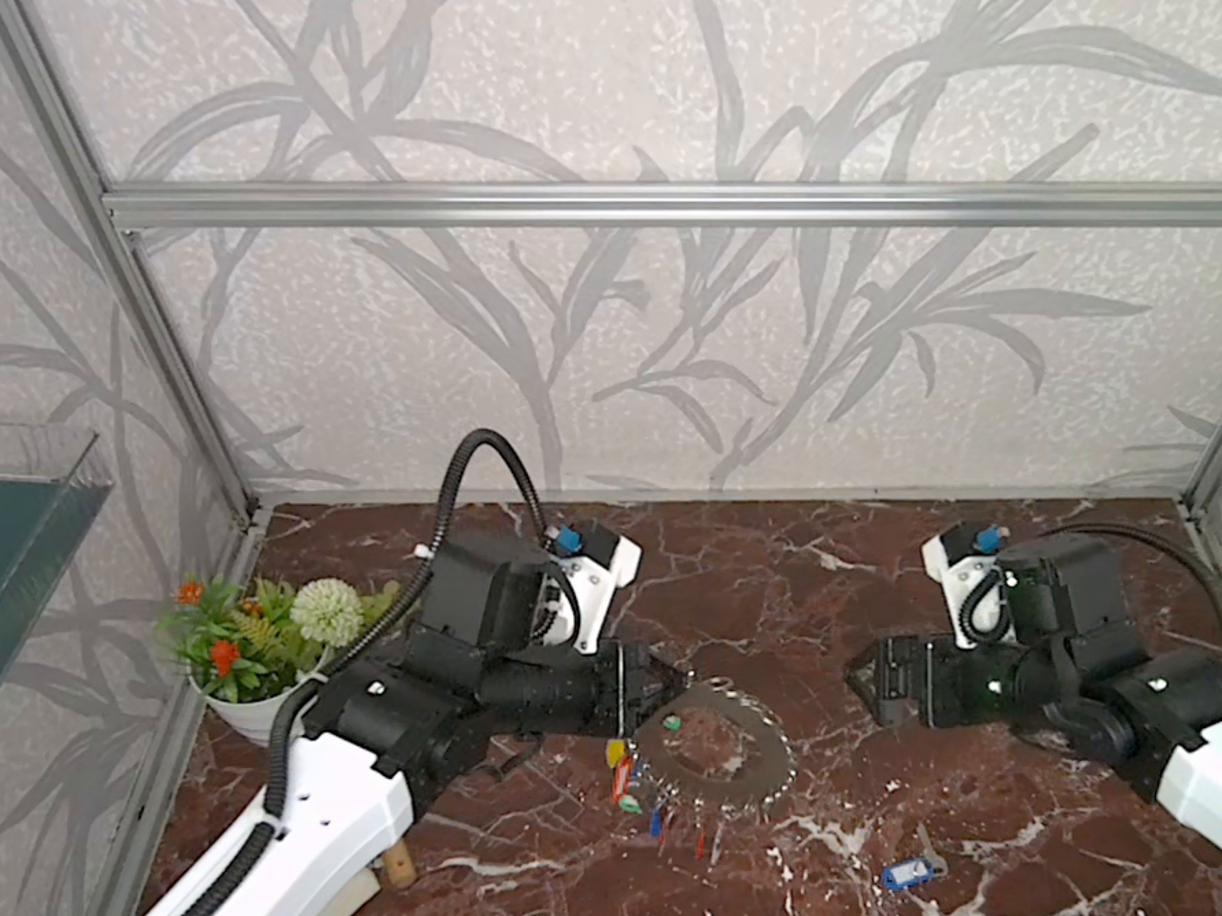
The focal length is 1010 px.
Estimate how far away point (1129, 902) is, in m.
0.92
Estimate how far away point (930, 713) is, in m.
0.71
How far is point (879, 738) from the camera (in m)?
1.03
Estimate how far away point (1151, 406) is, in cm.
119.7
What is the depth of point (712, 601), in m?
1.15
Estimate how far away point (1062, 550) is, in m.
0.62
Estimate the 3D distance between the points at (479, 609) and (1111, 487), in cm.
98.3
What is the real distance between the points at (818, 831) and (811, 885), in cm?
5.5
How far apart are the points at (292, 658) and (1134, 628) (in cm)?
72.5
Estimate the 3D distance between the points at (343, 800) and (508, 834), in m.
0.47
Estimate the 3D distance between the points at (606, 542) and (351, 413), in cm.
61.6
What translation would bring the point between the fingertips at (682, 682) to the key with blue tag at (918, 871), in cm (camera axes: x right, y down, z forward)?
21.7, 19.0, 17.2
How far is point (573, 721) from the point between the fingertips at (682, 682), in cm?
11.6
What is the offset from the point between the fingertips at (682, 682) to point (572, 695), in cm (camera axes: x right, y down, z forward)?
-7.2, 0.0, -9.9
